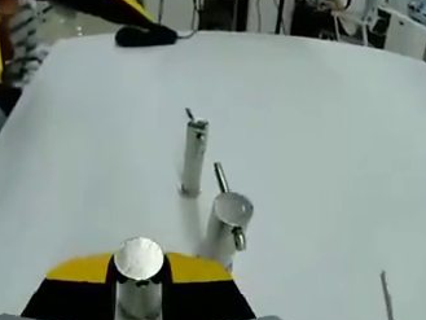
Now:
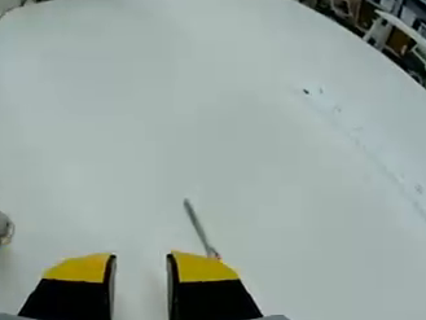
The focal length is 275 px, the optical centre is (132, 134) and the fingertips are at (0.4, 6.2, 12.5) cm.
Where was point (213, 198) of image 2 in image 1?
[399, 276]
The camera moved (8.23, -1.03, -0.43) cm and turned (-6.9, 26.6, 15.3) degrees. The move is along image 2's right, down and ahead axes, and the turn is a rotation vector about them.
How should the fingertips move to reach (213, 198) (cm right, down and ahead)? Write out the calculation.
Same point in image 1: (399, 276)
Lens distortion: too large to triangulate
Depth by eye ≈ 20.4 cm
Right of the camera ≈ 6.2 cm
Down from the camera ≈ 5.1 cm
Offset = (right, down, depth) − fingertips = (6.2, 5.1, 20.4) − (0.4, 6.2, 12.5) = (5.8, -1.1, 7.9) cm
Between the fingers? no
